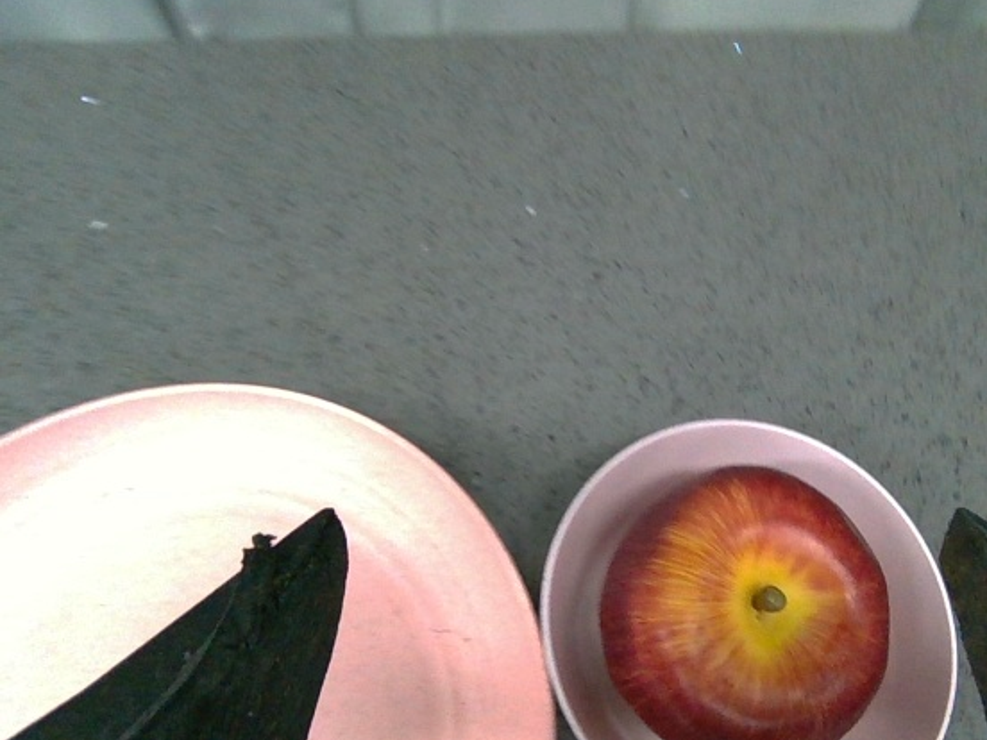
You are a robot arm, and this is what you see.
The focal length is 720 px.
### Which direction and how far sideways to align the fingertips with the plate seen at (136, 494) in centimeters? Use signs: + is right.
-16

### Which direction and how far sideways to align the fingertips with the apple seen at (744, 608) in centimeters? Positive means right.
+3

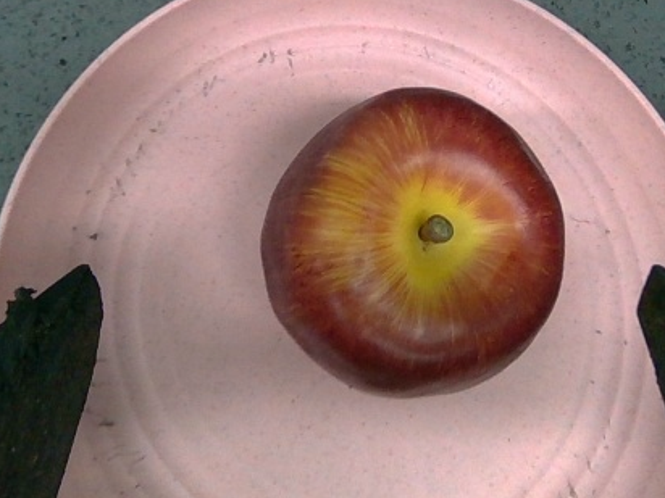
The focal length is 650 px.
### Which direction and how far sideways to align the fingertips with the plate seen at (218, 440) in centimeters? Count right as positive.
-4

